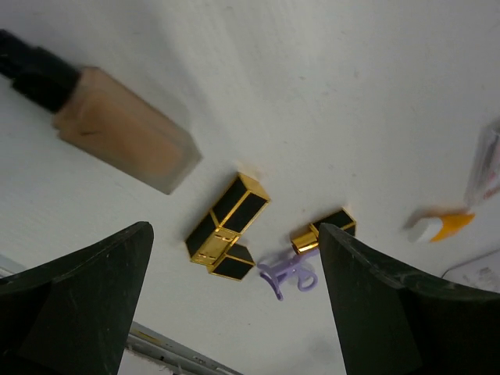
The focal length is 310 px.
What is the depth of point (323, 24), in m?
0.187
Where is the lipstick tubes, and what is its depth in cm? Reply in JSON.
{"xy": [226, 216], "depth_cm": 22.2}
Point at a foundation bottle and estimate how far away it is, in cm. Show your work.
Position in the image: (129, 144)
Edges: (73, 145), (110, 76)
Size in pixels = sqrt((110 - 73)**2 + (145 - 76)**2) = 78 px
Actual size ~ 4.1 cm
Depth = focal length * actual size / size in pixels = 310 * 4.1 / 78 = 16.3 cm
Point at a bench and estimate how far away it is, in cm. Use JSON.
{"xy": [327, 85], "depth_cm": 21.4}
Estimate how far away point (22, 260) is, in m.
0.206
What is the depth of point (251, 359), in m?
0.448
